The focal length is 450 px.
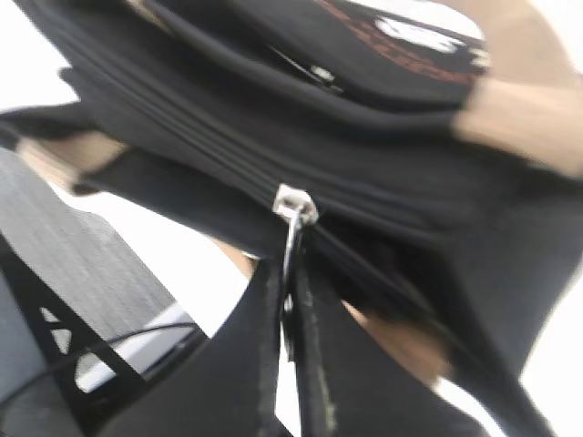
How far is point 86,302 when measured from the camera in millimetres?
1468

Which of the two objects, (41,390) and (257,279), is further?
(41,390)

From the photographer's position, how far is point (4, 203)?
159.7cm

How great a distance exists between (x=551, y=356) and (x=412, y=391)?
241 millimetres

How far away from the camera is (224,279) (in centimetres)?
35.9

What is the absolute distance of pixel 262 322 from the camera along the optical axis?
0.281 feet

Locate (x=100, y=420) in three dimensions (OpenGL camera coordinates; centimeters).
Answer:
(-23.2, -26.2, -54.1)

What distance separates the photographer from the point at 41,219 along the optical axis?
153.0cm

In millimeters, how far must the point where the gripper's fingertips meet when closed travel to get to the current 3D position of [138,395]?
567

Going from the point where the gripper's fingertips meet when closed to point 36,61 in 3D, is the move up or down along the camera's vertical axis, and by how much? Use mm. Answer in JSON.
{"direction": "up", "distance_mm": 157}

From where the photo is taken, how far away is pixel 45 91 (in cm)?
42.0

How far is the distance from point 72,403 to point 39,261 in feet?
4.018

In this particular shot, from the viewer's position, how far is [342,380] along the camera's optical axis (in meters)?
0.068

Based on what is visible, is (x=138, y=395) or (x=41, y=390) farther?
(x=138, y=395)

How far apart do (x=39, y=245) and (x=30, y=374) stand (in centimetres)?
121.5

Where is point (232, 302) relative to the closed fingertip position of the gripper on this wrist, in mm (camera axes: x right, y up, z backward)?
(-47, -55, -237)

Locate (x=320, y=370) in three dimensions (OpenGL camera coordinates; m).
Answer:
(0.004, -0.027, -0.071)

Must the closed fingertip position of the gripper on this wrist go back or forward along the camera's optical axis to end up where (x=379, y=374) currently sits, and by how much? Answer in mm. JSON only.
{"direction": "back", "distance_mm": 52}

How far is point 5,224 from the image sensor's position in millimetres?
1605

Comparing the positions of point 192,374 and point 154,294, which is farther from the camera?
point 154,294

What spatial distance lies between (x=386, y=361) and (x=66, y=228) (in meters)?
1.605

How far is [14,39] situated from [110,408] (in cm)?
43.6

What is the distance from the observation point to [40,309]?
0.484 m

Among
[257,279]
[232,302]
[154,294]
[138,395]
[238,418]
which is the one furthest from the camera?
[154,294]

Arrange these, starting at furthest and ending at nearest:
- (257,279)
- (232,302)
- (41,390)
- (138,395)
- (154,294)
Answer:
1. (154,294)
2. (138,395)
3. (41,390)
4. (232,302)
5. (257,279)

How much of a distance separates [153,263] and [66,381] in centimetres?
21.3

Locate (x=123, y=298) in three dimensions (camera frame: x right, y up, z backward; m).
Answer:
(-0.529, -0.299, -1.398)
